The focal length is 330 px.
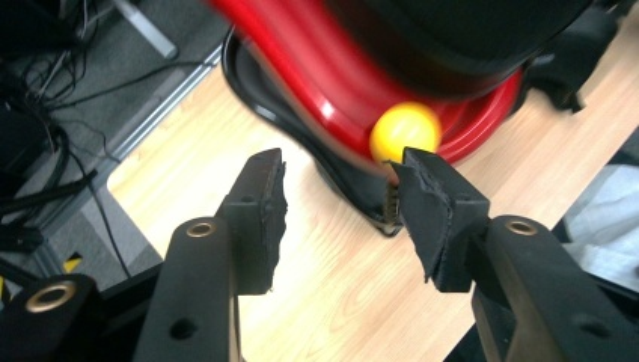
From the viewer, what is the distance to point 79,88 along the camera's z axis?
4.912ft

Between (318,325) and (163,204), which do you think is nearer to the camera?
(318,325)

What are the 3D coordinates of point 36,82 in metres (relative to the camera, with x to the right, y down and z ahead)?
(-1.295, -0.454, 1.487)

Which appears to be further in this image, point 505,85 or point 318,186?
point 318,186

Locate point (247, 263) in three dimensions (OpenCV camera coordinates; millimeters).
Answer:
(-18, 21, 83)

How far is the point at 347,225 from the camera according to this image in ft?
1.623

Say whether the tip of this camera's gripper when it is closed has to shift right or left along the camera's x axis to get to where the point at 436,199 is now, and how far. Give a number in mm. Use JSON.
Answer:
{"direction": "right", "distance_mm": 26}

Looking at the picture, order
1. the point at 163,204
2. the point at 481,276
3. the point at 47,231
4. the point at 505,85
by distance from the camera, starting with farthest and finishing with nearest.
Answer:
the point at 47,231
the point at 163,204
the point at 505,85
the point at 481,276

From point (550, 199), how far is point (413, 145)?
41.4 cm

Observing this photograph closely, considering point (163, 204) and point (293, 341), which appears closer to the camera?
point (293, 341)

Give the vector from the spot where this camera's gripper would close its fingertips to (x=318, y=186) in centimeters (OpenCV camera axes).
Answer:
(-0.6, 1.3, 41.2)

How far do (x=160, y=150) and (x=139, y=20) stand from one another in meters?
1.256

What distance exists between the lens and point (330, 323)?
0.462 m

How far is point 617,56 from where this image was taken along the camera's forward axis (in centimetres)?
48.8

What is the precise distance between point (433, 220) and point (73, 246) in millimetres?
1662

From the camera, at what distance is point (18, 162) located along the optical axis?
1.368m

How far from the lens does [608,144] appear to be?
0.458 metres

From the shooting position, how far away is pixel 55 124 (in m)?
1.449

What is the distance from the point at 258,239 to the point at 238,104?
541 millimetres

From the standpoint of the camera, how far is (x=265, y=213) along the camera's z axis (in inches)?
3.20

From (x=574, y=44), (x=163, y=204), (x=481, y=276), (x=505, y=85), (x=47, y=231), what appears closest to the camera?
(x=481, y=276)

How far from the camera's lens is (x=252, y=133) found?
1.854 feet

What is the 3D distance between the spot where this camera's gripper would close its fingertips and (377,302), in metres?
0.399

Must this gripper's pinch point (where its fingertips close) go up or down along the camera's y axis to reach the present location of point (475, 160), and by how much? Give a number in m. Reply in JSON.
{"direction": "up", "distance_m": 0.026}

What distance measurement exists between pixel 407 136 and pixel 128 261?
1426 mm

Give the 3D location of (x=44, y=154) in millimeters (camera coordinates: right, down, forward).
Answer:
(-1222, -119, 1441)

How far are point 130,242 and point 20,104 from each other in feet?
2.579
